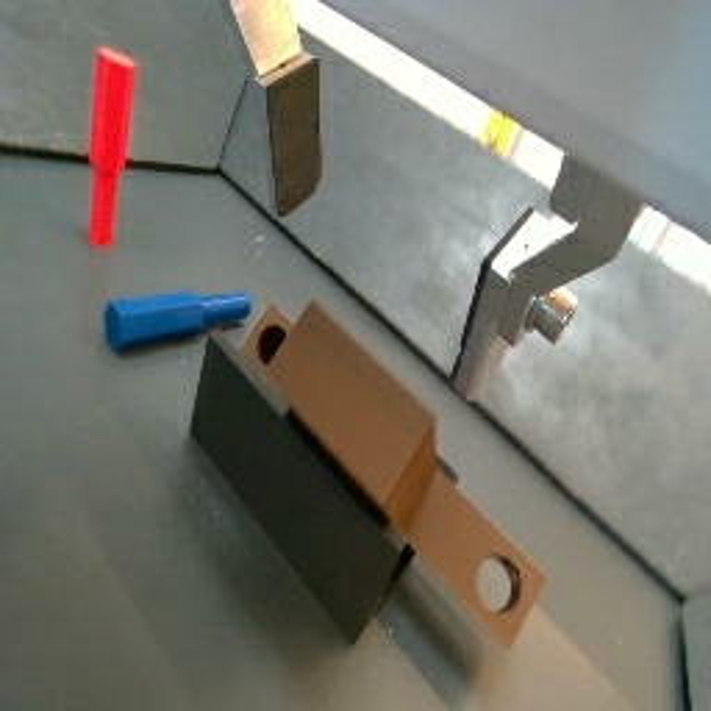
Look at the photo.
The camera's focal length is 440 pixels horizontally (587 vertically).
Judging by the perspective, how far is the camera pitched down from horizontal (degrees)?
26
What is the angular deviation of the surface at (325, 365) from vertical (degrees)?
40
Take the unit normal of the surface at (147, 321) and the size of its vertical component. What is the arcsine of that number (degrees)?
24
